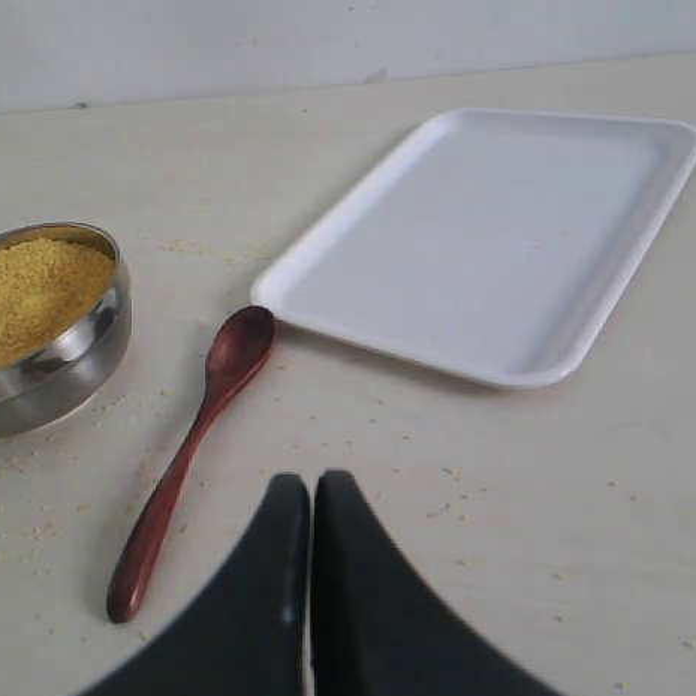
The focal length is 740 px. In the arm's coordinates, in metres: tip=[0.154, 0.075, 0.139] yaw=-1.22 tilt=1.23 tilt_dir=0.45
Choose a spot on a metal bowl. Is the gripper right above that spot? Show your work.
Metal bowl: pixel (47, 382)
Where the gripper would land: below the picture
Error right in the picture ≈ -0.161 m
Error up in the picture ≈ 0.185 m
Picture right, in the arm's axes = (cos(yaw), sin(yaw)) = (cos(-1.22), sin(-1.22)) = (0.344, -0.939)
Picture up, in the arm's axes = (-sin(yaw), cos(yaw)) = (0.939, 0.344)
Move = error right × picture right + error up × picture up = -0.161 × (0.344, -0.939) + 0.185 × (0.939, 0.344) = (0.118, 0.215) m
Target = tip + move = (0.154, 0.075) + (0.118, 0.215) = (0.272, 0.290) m
Length of the move = √(0.118² + 0.215²) = 0.245 m
Lined up (within 0.02 m)? 0.245 ≥ 0.02, so no
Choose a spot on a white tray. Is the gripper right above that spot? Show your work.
White tray: pixel (479, 258)
Where the gripper would land: below the picture
Error right in the picture ≈ 0.060 m
Error up in the picture ≈ 0.285 m
Picture right, in the arm's axes = (cos(yaw), sin(yaw)) = (cos(-1.22), sin(-1.22)) = (0.344, -0.939)
Picture up, in the arm's axes = (-sin(yaw), cos(yaw)) = (0.939, 0.344)
Move = error right × picture right + error up × picture up = 0.060 × (0.344, -0.939) + 0.285 × (0.939, 0.344) = (0.288, 0.042) m
Target = tip + move = (0.154, 0.075) + (0.288, 0.042) = (0.442, 0.117) m
Length of the move = √(0.288² + 0.042²) = 0.291 m
Lined up (within 0.02 m)? 0.291 ≥ 0.02, so no
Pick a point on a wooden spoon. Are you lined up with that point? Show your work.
Wooden spoon: pixel (244, 343)
Where the gripper would land: below the picture
Error right in the picture ≈ -0.077 m
Error up in the picture ≈ 0.234 m
Picture right, in the arm's axes = (cos(yaw), sin(yaw)) = (cos(-1.22), sin(-1.22)) = (0.344, -0.939)
Picture up, in the arm's axes = (-sin(yaw), cos(yaw)) = (0.939, 0.344)
Move = error right × picture right + error up × picture up = -0.077 × (0.344, -0.939) + 0.234 × (0.939, 0.344) = (0.193, 0.153) m
Target = tip + move = (0.154, 0.075) + (0.193, 0.153) = (0.347, 0.228) m
Length of the move = √(0.193² + 0.153²) = 0.246 m
Lined up (within 0.02 m)? 0.246 ≥ 0.02, so no
